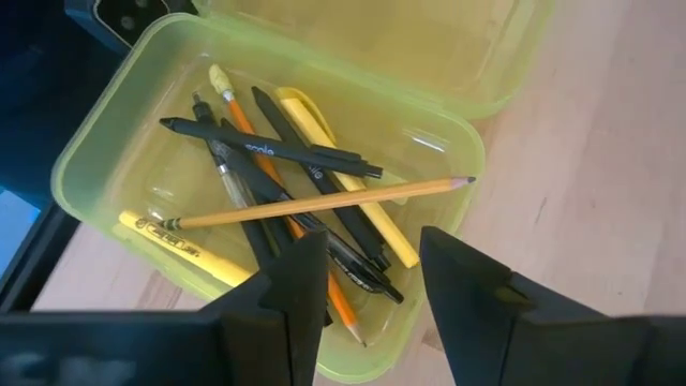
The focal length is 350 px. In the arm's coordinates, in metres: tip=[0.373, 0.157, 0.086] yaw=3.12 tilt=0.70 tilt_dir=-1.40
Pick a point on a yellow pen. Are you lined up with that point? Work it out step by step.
Yellow pen: at (311, 129)
Spot straight below the gripper: (386, 277)
Error right in the picture: about -0.042 m
Error up in the picture: about 0.087 m
Picture right, in the arm's axes = (cos(yaw), sin(yaw)) = (cos(3.12), sin(3.12)) = (-1.000, 0.022)
Picture up, in the arm's axes = (-sin(yaw), cos(yaw)) = (-0.022, -1.000)
Move = error right * picture right + error up * picture up = -0.042 * (-1.000, 0.022) + 0.087 * (-0.022, -1.000) = (0.040, -0.088) m
Goal = tip + move = (0.373, 0.157) + (0.040, -0.088) = (0.413, 0.069) m
Length of the move = sqrt(0.040^2 + (-0.088)^2) = 0.097 m
Lined up (within 0.02 m)? 0.097 >= 0.02, so no
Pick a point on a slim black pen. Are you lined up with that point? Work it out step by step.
Slim black pen: at (351, 216)
Spot straight below the gripper: (386, 277)
Error right in the picture: about -0.019 m
Error up in the picture: about 0.034 m
Picture right, in the arm's axes = (cos(yaw), sin(yaw)) = (cos(3.12), sin(3.12)) = (-1.000, 0.022)
Picture up, in the arm's axes = (-sin(yaw), cos(yaw)) = (-0.022, -1.000)
Move = error right * picture right + error up * picture up = -0.019 * (-1.000, 0.022) + 0.034 * (-0.022, -1.000) = (0.018, -0.034) m
Goal = tip + move = (0.373, 0.157) + (0.018, -0.034) = (0.391, 0.123) m
Length of the move = sqrt(0.018^2 + (-0.034)^2) = 0.038 m
Lined up (within 0.02 m)? 0.038 >= 0.02, so no
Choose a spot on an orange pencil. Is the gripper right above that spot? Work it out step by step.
Orange pencil: at (218, 75)
Spot straight below the gripper: (386, 277)
Error right in the picture: about -0.106 m
Error up in the picture: about 0.131 m
Picture right, in the arm's axes = (cos(yaw), sin(yaw)) = (cos(3.12), sin(3.12)) = (-1.000, 0.022)
Picture up, in the arm's axes = (-sin(yaw), cos(yaw)) = (-0.022, -1.000)
Move = error right * picture right + error up * picture up = -0.106 * (-1.000, 0.022) + 0.131 * (-0.022, -1.000) = (0.103, -0.133) m
Goal = tip + move = (0.373, 0.157) + (0.103, -0.133) = (0.476, 0.024) m
Length of the move = sqrt(0.103^2 + (-0.133)^2) = 0.168 m
Lined up (within 0.02 m)? 0.168 >= 0.02, so no
